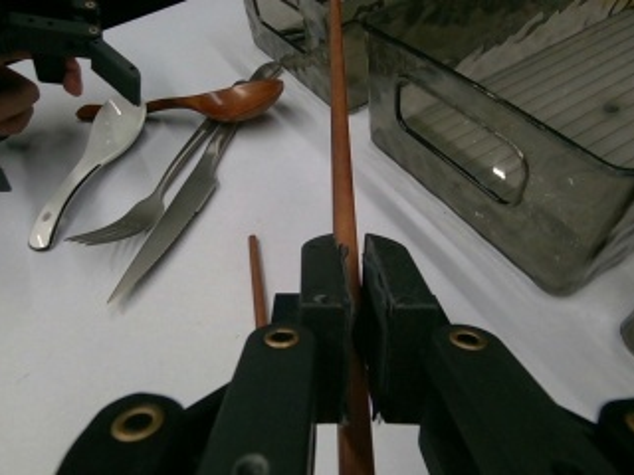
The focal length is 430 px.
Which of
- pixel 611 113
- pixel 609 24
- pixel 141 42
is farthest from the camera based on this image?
pixel 141 42

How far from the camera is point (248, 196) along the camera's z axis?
10.31 inches

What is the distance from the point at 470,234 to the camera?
22.0cm

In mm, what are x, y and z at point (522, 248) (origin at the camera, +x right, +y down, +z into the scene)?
(92, 5, 195)

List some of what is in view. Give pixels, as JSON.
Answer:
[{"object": "brown chopstick", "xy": [343, 149]}]

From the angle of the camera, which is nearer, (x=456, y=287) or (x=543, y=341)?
(x=543, y=341)

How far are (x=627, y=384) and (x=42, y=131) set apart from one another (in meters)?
0.411

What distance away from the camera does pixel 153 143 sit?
31.1 cm

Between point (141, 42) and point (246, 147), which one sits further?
point (141, 42)

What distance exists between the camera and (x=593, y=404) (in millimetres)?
164

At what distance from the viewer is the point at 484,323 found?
190 mm

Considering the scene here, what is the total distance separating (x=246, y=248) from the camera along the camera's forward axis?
9.32 inches

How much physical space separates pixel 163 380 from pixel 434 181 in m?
0.168

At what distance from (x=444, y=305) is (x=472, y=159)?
3.86 inches

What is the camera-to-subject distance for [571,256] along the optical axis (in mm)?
176

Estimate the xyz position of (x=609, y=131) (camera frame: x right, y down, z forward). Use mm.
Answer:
(169, -61, 252)

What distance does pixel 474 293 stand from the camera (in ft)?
0.654

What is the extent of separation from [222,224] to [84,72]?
0.267m
